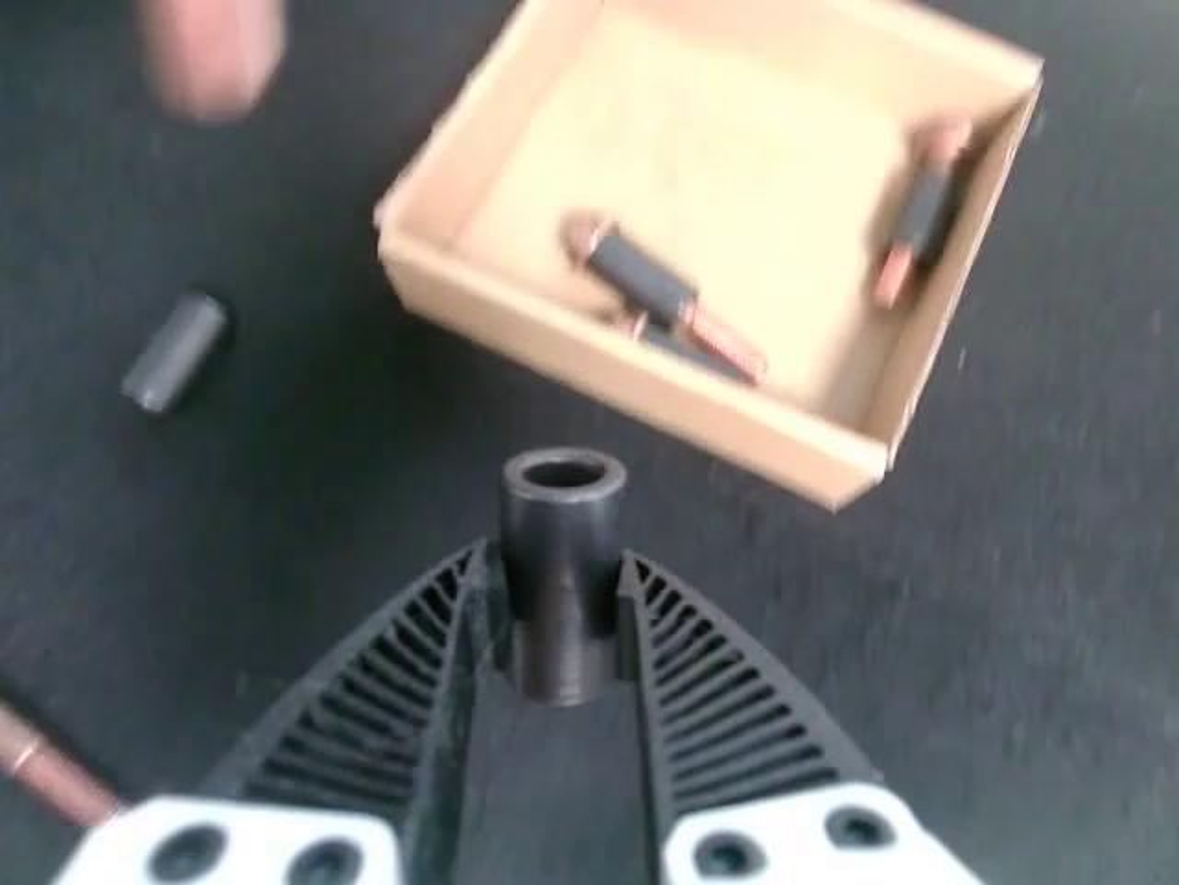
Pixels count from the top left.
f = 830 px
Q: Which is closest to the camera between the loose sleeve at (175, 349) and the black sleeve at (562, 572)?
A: black sleeve
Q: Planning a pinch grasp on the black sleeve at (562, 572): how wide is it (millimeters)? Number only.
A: 17
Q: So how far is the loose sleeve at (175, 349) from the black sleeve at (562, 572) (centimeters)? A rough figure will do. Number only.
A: 18
